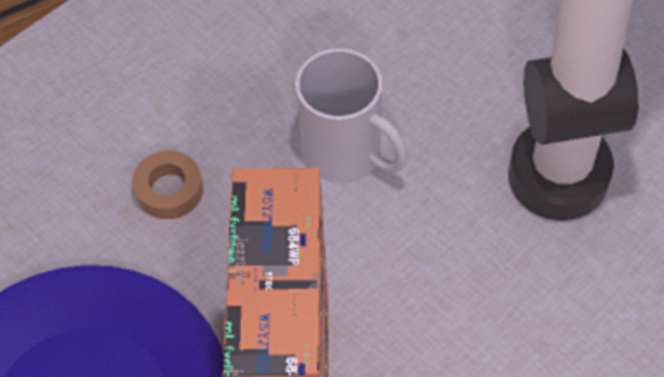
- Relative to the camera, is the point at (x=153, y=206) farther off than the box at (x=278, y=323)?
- Yes
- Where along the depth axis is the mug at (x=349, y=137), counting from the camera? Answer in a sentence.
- By my estimate, the mug at (x=349, y=137) is 1032 mm from the camera.
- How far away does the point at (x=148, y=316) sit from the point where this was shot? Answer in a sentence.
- The point at (x=148, y=316) appears at a camera distance of 1019 mm.
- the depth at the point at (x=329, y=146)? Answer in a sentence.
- The depth of the point at (x=329, y=146) is 1046 mm.
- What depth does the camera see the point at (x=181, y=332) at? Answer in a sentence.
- The image puts the point at (x=181, y=332) at a depth of 1008 mm.
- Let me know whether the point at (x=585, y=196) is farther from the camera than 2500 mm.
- No
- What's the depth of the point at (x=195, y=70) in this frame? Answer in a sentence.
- The distance from the camera to the point at (x=195, y=70) comes out to 1162 mm.
